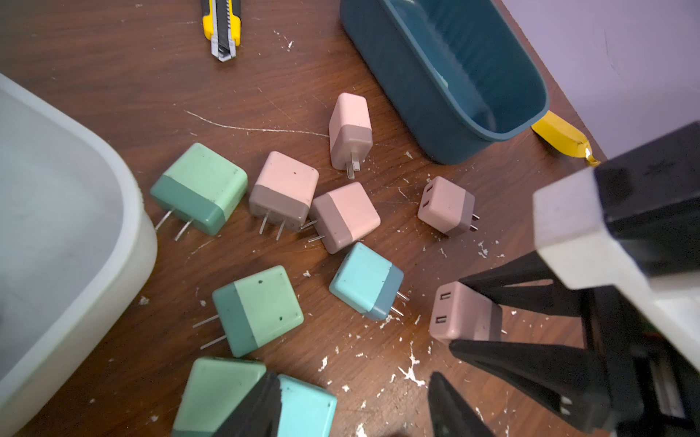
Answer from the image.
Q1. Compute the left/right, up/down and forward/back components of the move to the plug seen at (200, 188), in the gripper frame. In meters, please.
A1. 0.097 m left / 0.043 m up / 0.092 m forward.

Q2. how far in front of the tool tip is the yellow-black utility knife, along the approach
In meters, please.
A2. Approximately 0.199 m.

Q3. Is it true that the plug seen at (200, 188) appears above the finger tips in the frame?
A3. Yes.

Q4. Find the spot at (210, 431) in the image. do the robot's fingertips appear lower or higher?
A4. Higher.

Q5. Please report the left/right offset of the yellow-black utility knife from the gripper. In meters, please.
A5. 0.112 m left.

